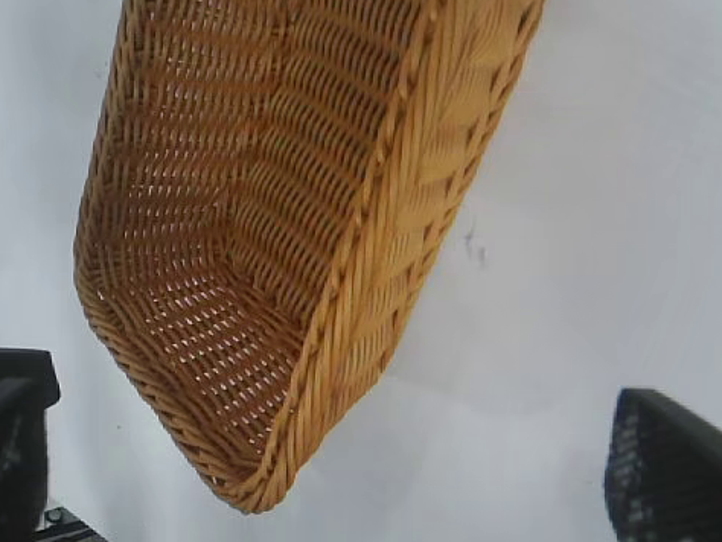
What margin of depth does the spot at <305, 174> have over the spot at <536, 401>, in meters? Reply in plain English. Taking the spot at <536, 401> as the reference, the spot at <305, 174> is farther away by 0.073 metres.
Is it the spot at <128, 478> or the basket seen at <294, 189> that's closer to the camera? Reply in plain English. Looking at the spot at <128, 478> and the basket seen at <294, 189>, what sits nearer the lens is the basket seen at <294, 189>.
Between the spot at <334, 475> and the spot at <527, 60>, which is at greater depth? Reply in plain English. Checking the spot at <334, 475> against the spot at <527, 60>, the farther from the camera turns out to be the spot at <334, 475>.
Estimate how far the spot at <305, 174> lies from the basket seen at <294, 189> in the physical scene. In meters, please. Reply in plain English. The basket seen at <294, 189> and the spot at <305, 174> are 0.011 metres apart.
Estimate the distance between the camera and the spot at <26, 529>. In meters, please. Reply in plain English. The camera sees the spot at <26, 529> at a depth of 0.113 metres.
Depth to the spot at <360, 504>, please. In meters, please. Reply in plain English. The spot at <360, 504> has a depth from the camera of 0.383 metres.
